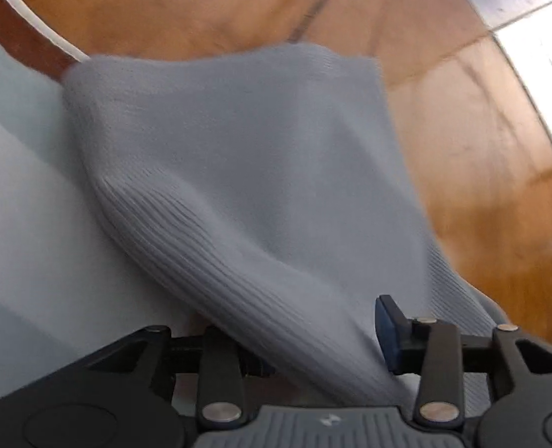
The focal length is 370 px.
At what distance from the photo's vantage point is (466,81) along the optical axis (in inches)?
19.96

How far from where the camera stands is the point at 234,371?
0.257 ft

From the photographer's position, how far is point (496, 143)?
0.522m

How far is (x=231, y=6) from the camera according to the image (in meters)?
0.214

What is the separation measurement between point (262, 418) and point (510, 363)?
0.184 feet

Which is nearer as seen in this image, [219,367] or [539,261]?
[219,367]

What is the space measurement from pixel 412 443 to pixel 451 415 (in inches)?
0.43

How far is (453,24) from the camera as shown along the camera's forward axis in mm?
592

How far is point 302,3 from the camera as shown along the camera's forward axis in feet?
0.879

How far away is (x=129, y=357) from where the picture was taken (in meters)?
0.087

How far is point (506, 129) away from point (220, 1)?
624 millimetres

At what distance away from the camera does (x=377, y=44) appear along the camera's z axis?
1.086 ft

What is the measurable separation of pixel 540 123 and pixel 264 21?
124.1 centimetres

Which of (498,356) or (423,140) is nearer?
(498,356)

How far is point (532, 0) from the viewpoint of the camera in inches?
31.34

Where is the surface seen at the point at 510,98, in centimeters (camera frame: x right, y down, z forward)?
(57.2, -32.0, 74.8)

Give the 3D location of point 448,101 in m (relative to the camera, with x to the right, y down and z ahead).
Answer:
(0.216, -0.160, 0.418)

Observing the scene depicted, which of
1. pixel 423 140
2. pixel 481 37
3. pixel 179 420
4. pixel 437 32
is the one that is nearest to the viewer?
pixel 179 420

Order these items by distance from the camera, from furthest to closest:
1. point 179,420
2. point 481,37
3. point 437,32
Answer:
point 481,37, point 437,32, point 179,420

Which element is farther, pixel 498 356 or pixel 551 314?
pixel 551 314

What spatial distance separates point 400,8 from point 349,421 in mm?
504

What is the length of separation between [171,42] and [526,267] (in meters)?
0.553

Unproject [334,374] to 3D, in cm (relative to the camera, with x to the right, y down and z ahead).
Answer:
(1.5, 4.2, 9.6)
